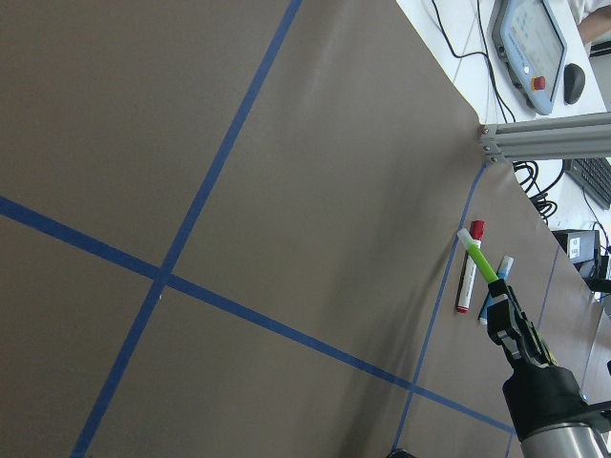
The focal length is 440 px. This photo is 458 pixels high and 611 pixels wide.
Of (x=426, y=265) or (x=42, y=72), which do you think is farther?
(x=426, y=265)

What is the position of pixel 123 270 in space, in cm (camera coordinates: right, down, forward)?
(-13.5, 3.0, 32.9)

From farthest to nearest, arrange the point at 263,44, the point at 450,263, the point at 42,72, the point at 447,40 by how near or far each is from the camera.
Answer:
1. the point at 447,40
2. the point at 450,263
3. the point at 263,44
4. the point at 42,72

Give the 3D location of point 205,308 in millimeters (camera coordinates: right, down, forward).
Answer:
(-85, 67, 378)

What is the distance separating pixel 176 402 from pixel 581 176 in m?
1.34

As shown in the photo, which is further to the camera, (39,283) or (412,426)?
(412,426)

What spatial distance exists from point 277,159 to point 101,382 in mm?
237

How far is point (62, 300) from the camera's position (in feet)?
0.99

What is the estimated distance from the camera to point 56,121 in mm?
293

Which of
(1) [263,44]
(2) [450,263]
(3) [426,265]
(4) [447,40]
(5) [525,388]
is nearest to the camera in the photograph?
(1) [263,44]

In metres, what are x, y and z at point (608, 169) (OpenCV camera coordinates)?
(1.013, -0.205, 1.474)

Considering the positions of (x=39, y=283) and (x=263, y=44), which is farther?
(x=263, y=44)

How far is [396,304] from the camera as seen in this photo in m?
0.57

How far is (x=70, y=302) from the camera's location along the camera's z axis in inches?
12.05

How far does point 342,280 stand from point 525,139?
0.36 meters

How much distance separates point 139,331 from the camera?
0.34 meters

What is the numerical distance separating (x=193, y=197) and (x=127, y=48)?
0.12 m

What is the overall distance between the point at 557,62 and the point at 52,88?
114.8 centimetres

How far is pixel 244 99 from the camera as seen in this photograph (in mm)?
391

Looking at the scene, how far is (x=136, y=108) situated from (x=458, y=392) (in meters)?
0.62

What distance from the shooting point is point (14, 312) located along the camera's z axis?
0.28m

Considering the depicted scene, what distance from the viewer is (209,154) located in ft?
1.22

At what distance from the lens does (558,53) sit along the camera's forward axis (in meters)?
1.07
